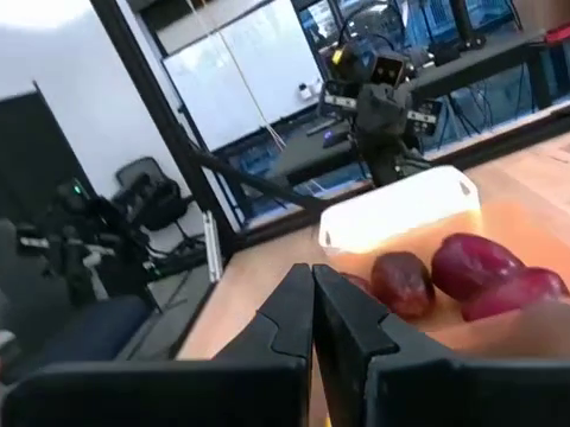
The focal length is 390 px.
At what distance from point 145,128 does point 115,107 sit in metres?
0.294

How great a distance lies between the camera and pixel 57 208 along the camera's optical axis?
754 mm

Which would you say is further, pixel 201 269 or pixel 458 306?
pixel 201 269

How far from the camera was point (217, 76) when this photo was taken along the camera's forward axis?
3.375 m

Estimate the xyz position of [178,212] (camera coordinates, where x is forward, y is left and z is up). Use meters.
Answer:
(3.863, 1.066, 0.005)

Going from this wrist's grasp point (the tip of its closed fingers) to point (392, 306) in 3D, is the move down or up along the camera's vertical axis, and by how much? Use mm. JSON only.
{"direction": "down", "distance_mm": 76}

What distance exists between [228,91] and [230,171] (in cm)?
283.9

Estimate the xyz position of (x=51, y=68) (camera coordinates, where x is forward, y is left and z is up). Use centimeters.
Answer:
(271.1, 166.0, 103.4)

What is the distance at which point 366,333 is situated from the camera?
6.6cm

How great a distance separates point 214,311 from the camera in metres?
0.626

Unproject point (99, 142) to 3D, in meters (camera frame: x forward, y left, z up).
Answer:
(2.975, 1.444, 0.549)

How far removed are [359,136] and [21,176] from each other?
1.673 metres

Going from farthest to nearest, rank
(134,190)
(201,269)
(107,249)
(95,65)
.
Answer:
1. (95,65)
2. (134,190)
3. (201,269)
4. (107,249)

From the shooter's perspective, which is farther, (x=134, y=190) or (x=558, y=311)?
(x=134, y=190)

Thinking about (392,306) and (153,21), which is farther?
(153,21)

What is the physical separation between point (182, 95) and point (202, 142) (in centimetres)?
45.5

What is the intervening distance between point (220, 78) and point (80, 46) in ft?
3.614

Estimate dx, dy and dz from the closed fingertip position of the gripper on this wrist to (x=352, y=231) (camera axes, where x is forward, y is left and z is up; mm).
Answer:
(484, -93, -9)

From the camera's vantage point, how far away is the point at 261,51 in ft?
10.741

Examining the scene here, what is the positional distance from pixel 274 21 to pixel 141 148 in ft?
5.045

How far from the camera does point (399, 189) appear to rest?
566mm

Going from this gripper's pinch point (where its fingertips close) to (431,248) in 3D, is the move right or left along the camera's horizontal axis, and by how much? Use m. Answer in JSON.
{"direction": "right", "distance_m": 0.157}

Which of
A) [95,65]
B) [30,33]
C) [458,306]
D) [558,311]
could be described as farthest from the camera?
[95,65]

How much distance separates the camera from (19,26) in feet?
8.425

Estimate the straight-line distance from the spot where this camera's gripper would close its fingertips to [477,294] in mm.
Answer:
259

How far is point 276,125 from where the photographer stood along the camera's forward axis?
346.6cm

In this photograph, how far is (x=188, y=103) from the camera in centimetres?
348.7
